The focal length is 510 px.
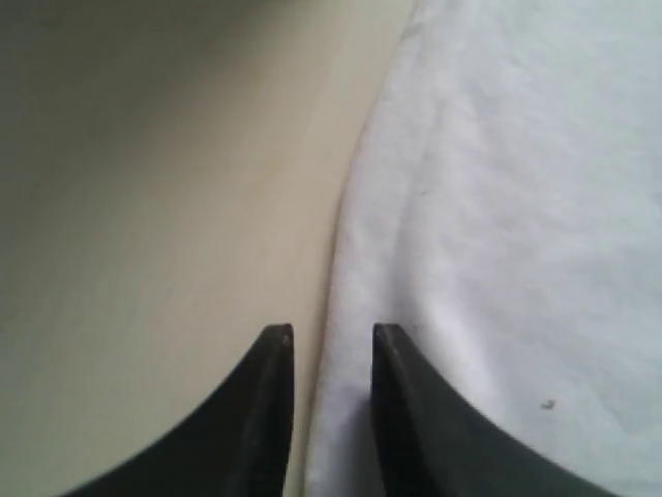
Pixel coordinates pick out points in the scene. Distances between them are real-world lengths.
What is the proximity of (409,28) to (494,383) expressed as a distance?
10.9 centimetres

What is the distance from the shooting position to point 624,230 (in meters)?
0.135

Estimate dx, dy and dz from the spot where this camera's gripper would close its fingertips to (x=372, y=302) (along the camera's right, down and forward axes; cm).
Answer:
(1.0, -1.2, 1.3)

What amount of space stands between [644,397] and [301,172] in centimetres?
10.6

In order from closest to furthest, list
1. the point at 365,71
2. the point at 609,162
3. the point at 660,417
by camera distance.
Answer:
the point at 660,417, the point at 609,162, the point at 365,71

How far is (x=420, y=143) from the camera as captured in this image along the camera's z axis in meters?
0.147

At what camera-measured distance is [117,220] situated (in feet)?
0.518

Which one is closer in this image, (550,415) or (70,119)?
(550,415)

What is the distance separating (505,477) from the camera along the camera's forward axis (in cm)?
6.2

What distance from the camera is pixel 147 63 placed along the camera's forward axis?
0.580 ft

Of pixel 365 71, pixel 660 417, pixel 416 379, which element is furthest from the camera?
pixel 365 71

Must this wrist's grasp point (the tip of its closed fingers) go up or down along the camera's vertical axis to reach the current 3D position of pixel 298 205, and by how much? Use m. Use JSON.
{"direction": "up", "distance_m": 0.038}

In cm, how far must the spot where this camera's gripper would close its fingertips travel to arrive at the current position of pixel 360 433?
2.0

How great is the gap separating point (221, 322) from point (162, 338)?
0.056 feet

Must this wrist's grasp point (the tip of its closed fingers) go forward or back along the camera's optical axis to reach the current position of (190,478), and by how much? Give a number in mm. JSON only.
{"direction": "back", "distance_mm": 59}

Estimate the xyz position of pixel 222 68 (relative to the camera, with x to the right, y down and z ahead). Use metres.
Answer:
(-0.036, -0.053, 0.173)

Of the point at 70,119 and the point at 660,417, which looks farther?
the point at 70,119

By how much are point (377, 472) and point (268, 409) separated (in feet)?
0.169

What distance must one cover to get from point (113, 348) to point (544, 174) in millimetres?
130

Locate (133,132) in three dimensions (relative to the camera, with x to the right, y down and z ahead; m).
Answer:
(-0.064, -0.031, 0.168)

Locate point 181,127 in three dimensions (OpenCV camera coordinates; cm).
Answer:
(-4.8, -3.2, 16.7)

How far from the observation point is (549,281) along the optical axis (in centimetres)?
13.2

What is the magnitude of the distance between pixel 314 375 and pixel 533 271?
0.063m

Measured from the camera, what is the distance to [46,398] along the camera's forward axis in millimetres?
142

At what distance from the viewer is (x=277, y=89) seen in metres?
0.168

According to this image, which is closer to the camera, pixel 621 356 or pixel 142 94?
pixel 621 356

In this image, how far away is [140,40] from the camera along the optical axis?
180mm
